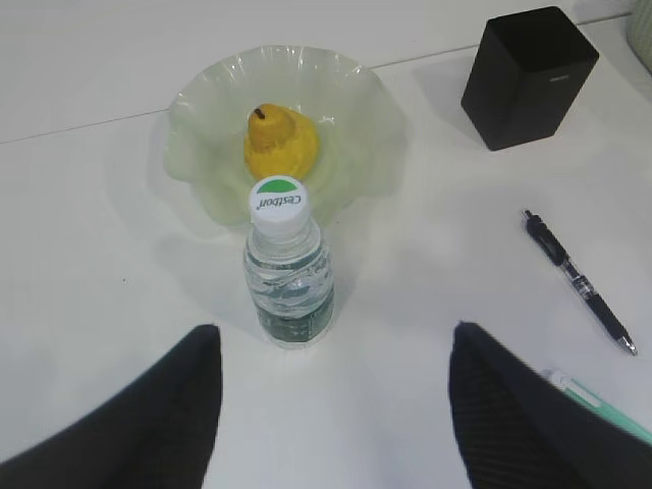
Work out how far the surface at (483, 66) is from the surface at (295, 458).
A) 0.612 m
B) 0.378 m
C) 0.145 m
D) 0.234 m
B
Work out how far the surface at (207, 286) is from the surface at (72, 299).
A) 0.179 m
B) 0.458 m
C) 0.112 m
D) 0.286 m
C
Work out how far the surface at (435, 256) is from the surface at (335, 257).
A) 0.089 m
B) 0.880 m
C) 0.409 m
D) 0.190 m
A
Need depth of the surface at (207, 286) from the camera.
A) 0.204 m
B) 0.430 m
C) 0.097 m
B
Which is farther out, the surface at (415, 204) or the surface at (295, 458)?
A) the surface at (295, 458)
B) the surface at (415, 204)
B
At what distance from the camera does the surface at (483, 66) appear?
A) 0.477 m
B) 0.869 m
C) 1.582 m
A
